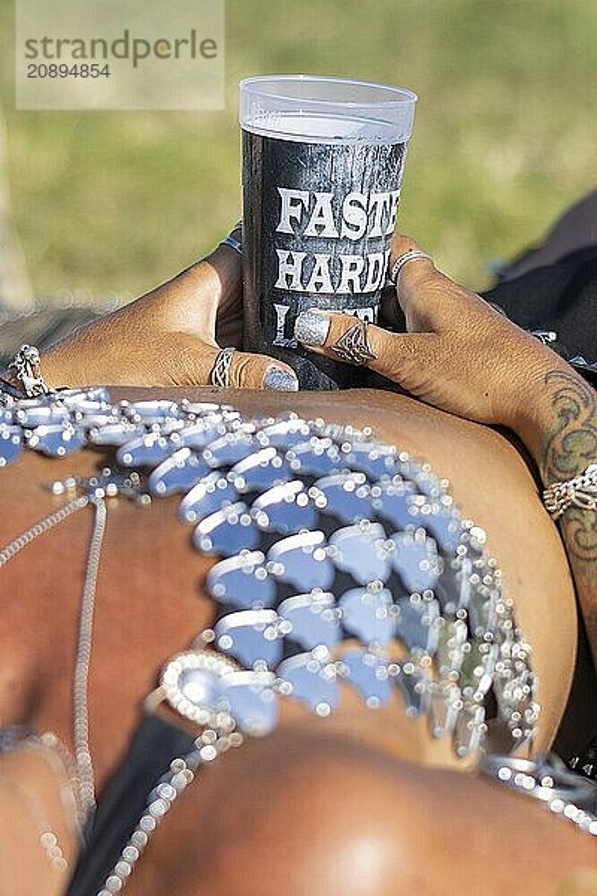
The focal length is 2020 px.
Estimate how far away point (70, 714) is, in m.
0.82
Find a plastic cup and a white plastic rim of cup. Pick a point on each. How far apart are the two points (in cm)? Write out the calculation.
Plastic cup: at (317, 206), depth ≈ 98.5 cm
White plastic rim of cup: at (326, 109), depth ≈ 101.6 cm
Difference across the image ≈ 5.3 cm
Depth difference = 101.6 - 98.5 = 3.1 cm
Straight-line distance = sqrt(difference across the image^2 + depth difference^2) = sqrt(5.3^2 + 3.1^2) = 6.1 cm
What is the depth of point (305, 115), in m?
1.01
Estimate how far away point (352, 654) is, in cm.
81.7
